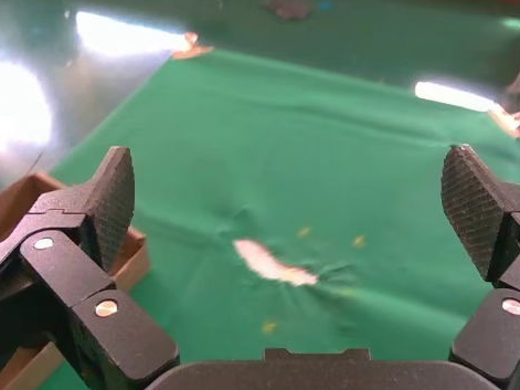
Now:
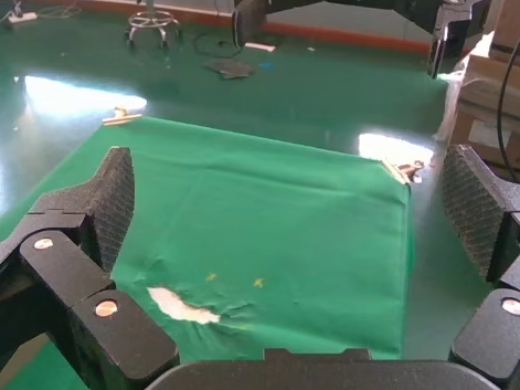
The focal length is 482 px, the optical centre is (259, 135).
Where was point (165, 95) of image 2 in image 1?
[219, 35]
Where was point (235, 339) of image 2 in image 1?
[338, 305]
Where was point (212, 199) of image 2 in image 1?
[298, 144]
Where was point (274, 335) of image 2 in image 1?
[380, 303]
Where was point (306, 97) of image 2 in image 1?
[367, 41]
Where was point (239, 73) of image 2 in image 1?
[296, 13]
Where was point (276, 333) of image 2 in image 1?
[383, 301]
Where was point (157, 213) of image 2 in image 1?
[237, 157]
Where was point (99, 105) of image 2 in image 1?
[150, 44]
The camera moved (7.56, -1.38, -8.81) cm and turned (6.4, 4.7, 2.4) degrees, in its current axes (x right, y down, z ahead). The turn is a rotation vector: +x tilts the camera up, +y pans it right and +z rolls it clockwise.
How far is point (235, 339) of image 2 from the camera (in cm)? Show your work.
In image 1: (338, 305)
Lens distortion: small
Without the rotation = (338, 305) rotated by (-6.4, -4.7, -2.4) degrees = (309, 363)
Parallax in x = 309 - 235 = 74 px
Pixels from centre = 309 - 259 = 50 px
Depth = (focal length * move right - pixels from centre * move ahead) / parallax = (482 * 7.56 - 50 * (-8.81)) / 74 = (3643.92 - (-440.5)) / 74 = 4084.42 / 74 = 55.2 cm
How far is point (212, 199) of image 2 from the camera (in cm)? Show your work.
In image 1: (298, 144)
Lens distortion: small
Without the rotation = (298, 144) rotated by (-6.4, -4.7, -2.4) degrees = (260, 197)
Parallax in x = 260 - 212 = 48 px
Pixels from centre = 260 - 259 = 1 px
Depth = (focal length * move right - pixels from centre * move ahead) / parallax = (482 * 7.56 - 1 * (-8.81)) / 48 = (3643.92 - (-8.81)) / 48 = 3652.73 / 48 = 76.1 cm
